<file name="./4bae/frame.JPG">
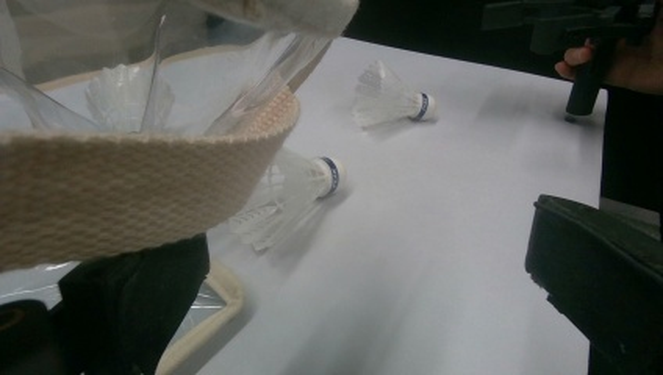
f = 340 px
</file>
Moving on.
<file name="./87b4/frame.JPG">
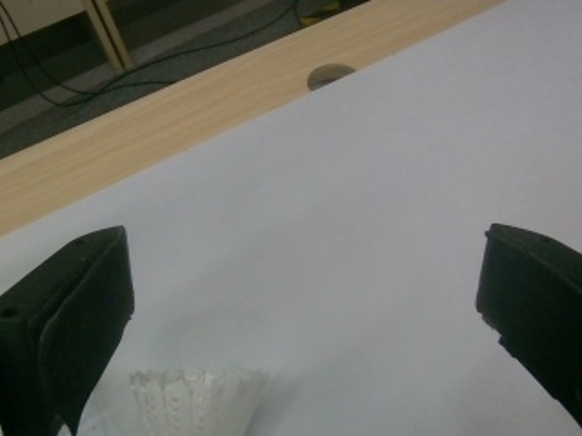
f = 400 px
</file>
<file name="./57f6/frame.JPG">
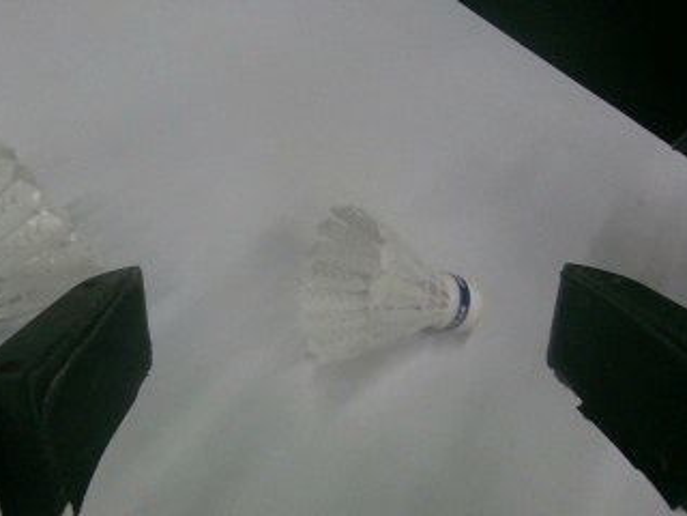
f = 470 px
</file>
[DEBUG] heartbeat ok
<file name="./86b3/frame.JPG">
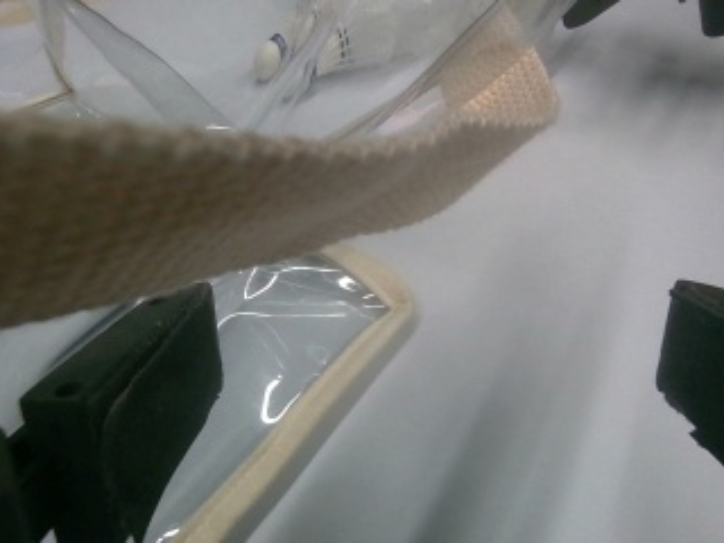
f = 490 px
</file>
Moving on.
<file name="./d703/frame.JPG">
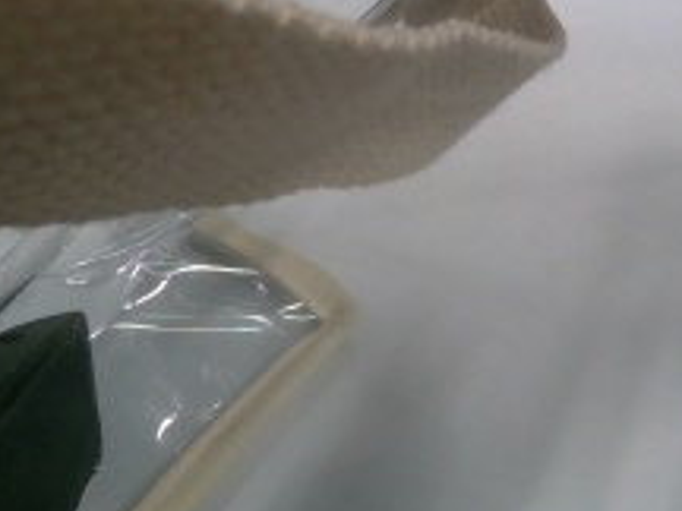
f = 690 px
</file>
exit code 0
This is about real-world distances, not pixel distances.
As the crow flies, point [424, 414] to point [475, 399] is 0.6 inches.
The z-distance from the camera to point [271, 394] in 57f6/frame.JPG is 7.3 inches.
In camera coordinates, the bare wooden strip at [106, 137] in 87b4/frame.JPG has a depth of 13.4 inches.
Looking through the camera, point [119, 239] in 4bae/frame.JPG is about 2.4 inches away.
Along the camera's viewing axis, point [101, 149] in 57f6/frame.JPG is 8.6 inches out.
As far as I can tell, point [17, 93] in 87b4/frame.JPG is 52.4 inches from the camera.
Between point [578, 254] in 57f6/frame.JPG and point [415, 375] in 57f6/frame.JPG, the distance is 5.4 inches.
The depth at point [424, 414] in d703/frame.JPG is 7.1 inches.
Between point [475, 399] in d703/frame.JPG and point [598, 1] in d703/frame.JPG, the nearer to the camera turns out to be point [475, 399] in d703/frame.JPG.
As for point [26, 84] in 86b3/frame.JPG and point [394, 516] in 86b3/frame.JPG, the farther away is point [26, 84] in 86b3/frame.JPG.
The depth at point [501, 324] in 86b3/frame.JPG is 7.5 inches.
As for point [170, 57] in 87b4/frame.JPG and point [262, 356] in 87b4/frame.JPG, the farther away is point [170, 57] in 87b4/frame.JPG.
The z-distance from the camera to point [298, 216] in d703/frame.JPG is 9.1 inches.
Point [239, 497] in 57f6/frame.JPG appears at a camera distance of 6.4 inches.
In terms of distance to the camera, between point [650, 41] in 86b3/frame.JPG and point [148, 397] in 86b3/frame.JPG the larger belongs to point [650, 41] in 86b3/frame.JPG.
